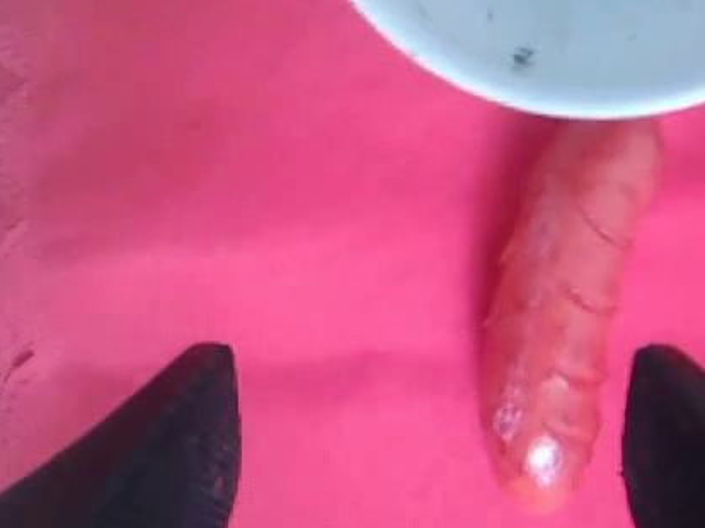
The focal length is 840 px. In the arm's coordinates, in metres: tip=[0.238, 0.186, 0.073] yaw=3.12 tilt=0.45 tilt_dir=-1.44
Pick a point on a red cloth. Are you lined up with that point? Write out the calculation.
Red cloth: pixel (184, 152)
Where the gripper would land: (453, 338)
Offset right in the picture: about -0.069 m
Offset up in the picture: about 0.046 m
Picture right, in the arm's axes = (cos(yaw), sin(yaw)) = (cos(3.12), sin(3.12)) = (-1.000, 0.022)
Picture up, in the arm's axes = (-sin(yaw), cos(yaw)) = (-0.022, -1.000)
Move = offset right * picture right + offset up * picture up = -0.069 * (-1.000, 0.022) + 0.046 * (-0.022, -1.000) = (0.068, -0.048) m
Target = tip + move = (0.238, 0.186) + (0.068, -0.048) = (0.306, 0.138) m
Distance to move = sqrt(0.068^2 + (-0.048)^2) = 0.083 m
Lined up (within 0.02 m)? 0.083 >= 0.02, so no
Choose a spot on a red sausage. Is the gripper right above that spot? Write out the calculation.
Red sausage: pixel (593, 183)
Where the gripper would land: (453, 338)
Offset right in the picture: about 0.032 m
Offset up in the picture: about 0.037 m
Picture right, in the arm's axes = (cos(yaw), sin(yaw)) = (cos(3.12), sin(3.12)) = (-1.000, 0.022)
Picture up, in the arm's axes = (-sin(yaw), cos(yaw)) = (-0.022, -1.000)
Move = offset right * picture right + offset up * picture up = 0.032 * (-1.000, 0.022) + 0.037 * (-0.022, -1.000) = (-0.033, -0.036) m
Target = tip + move = (0.238, 0.186) + (-0.033, -0.036) = (0.205, 0.150) m
Distance to move = sqrt((-0.033)^2 + (-0.036)^2) = 0.049 m
Lined up (within 0.02 m)? 0.049 >= 0.02, so no
